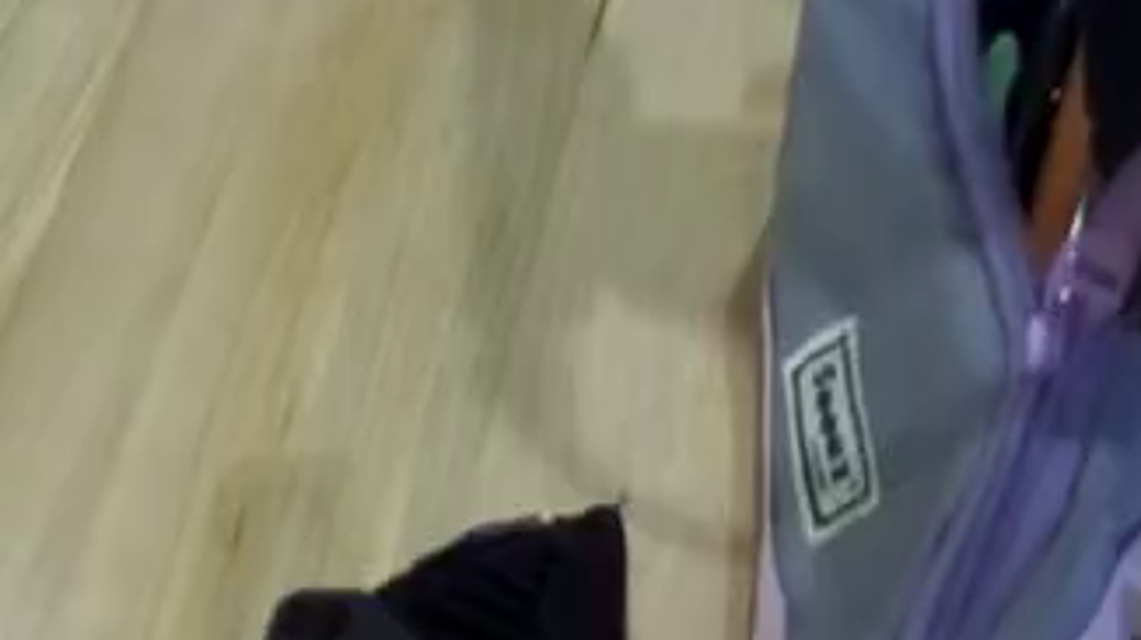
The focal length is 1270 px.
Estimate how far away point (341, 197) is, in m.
0.346
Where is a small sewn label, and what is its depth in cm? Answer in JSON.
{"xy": [831, 438], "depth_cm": 24.2}
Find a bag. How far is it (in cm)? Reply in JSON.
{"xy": [978, 410], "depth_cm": 20.3}
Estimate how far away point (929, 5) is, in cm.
22.6
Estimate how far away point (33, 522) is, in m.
0.316
